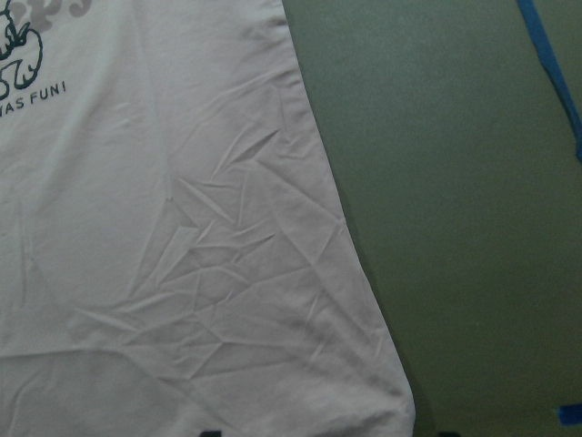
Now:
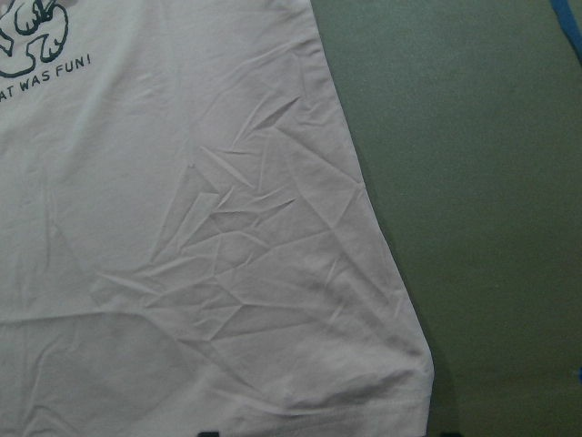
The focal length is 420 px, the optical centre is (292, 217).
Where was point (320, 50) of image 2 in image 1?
[300, 81]
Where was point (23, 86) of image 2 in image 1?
out of view
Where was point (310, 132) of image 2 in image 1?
[290, 165]
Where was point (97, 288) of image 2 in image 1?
[75, 324]
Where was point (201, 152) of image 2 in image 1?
[180, 184]
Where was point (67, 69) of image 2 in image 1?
[42, 97]
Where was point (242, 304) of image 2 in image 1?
[222, 342]
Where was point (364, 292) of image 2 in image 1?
[345, 330]
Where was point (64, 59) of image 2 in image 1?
[38, 86]
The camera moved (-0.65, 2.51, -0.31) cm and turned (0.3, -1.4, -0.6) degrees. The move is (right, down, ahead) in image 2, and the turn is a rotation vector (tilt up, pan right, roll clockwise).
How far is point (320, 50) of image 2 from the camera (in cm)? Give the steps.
Same point in image 1: (300, 81)
Lens distortion: small
Without the rotation = (300, 81) rotated by (-0.3, 1.4, 0.6) degrees = (312, 83)
Parallax in y = 83 - 50 = 33 px
Pixels from centre = 83 - 217 = -134 px
Depth = (focal length · move down - pixels from centre · move ahead) / parallax = (420 · 2.51 - (-134) · (-0.31)) / 33 = (1054.2 - 41.54) / 33 = 1012.66 / 33 = 30.7 cm
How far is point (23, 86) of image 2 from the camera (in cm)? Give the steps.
Same point in image 1: out of view, so can't triangulate
Depth by eye ≈ 36.1 cm
